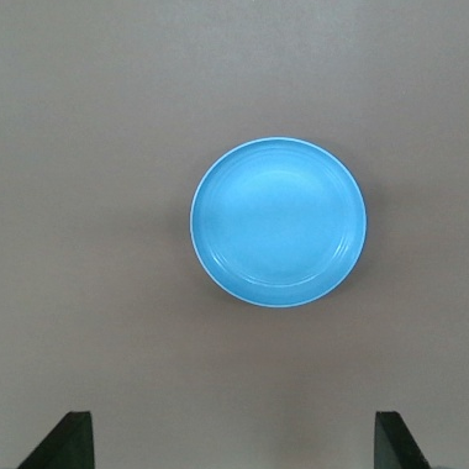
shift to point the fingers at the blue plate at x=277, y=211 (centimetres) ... right by 2 and up by 6
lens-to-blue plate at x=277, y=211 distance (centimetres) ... 55
